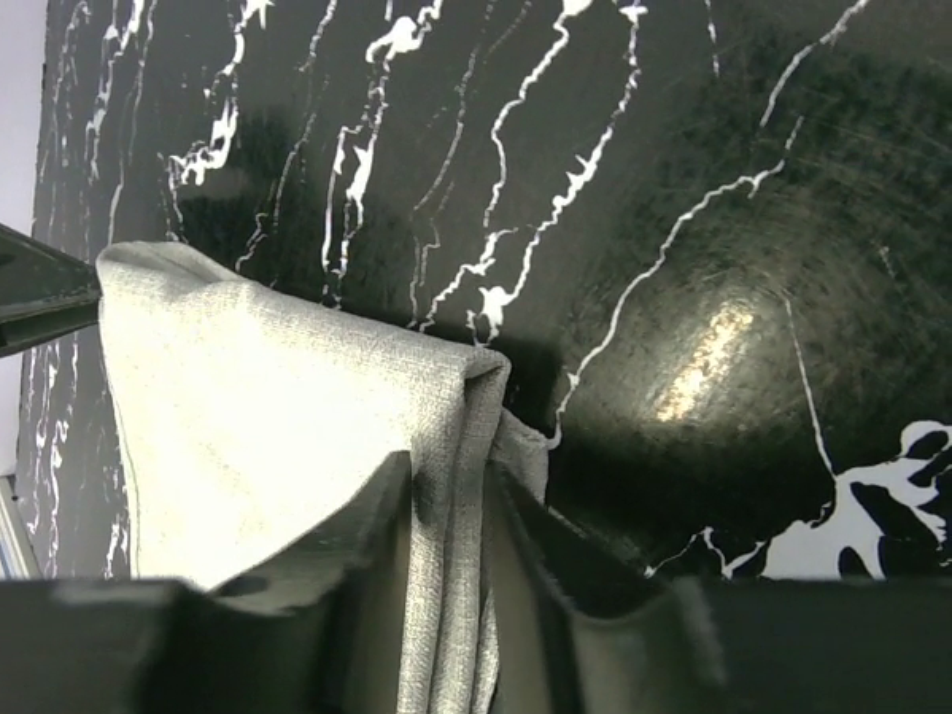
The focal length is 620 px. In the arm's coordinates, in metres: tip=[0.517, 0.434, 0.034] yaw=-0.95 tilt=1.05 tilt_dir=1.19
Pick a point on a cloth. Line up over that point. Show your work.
Cloth: at (261, 401)
Where the gripper would land: (442, 469)
Error right in the picture ≈ -0.083 m
Error up in the picture ≈ 0.013 m
Picture right, in the arm's axes = (cos(yaw), sin(yaw)) = (cos(-0.95), sin(-0.95)) = (0.582, -0.813)
Picture up, in the arm's axes = (-sin(yaw), cos(yaw)) = (0.813, 0.582)
Move = error right × picture right + error up × picture up = -0.083 × (0.582, -0.813) + 0.013 × (0.813, 0.582) = (-0.038, 0.075) m
Goal = tip + move = (0.517, 0.434) + (-0.038, 0.075) = (0.479, 0.509) m
Distance to move = √((-0.038)² + 0.075²) = 0.084 m
Lined up already (within 0.02 m)? 0.084 ≥ 0.02, so no
